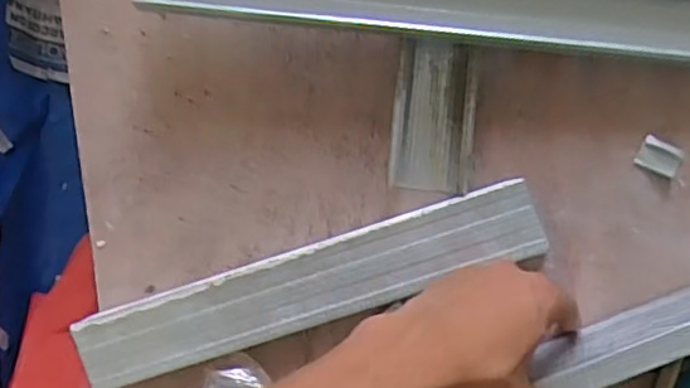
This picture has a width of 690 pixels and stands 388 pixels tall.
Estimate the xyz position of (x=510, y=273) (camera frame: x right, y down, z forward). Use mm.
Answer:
(91, 44, 389)

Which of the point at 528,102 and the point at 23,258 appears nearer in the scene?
the point at 528,102

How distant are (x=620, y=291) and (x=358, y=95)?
21.4 centimetres

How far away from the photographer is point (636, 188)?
0.455m

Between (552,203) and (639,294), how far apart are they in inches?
3.21

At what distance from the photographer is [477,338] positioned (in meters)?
0.345

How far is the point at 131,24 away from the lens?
1.525 feet

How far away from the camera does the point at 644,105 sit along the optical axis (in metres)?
0.451

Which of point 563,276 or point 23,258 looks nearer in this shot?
point 563,276

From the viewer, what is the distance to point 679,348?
409 mm

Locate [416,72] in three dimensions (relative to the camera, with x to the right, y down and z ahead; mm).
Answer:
(46, -79, 458)

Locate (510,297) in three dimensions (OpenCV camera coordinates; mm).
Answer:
(87, 55, 371)

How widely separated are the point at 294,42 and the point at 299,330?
0.616 ft

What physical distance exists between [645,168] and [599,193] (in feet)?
0.106

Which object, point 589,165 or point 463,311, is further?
point 589,165

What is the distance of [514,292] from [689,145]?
175 mm

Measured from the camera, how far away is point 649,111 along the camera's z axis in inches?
17.80

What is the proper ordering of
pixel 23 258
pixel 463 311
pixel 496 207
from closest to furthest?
pixel 463 311 < pixel 496 207 < pixel 23 258

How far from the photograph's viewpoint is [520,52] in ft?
1.488

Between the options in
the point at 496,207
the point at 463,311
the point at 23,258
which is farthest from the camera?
the point at 23,258

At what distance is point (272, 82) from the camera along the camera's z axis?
0.464 meters

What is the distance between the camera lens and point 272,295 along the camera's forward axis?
18.03 inches

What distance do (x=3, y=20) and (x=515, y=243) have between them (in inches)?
37.07
